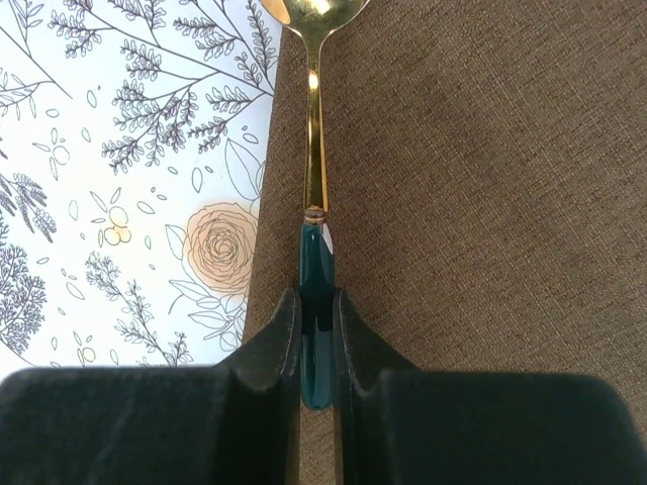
Q: What's the distance between the surface at (362, 28) and the surface at (129, 272)?
A: approx. 13.9 cm
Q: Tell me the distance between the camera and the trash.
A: I don't see any trash in this image.
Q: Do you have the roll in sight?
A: no
Q: The surface at (333, 259) is how far from the surface at (41, 26)?
A: approx. 15.4 cm
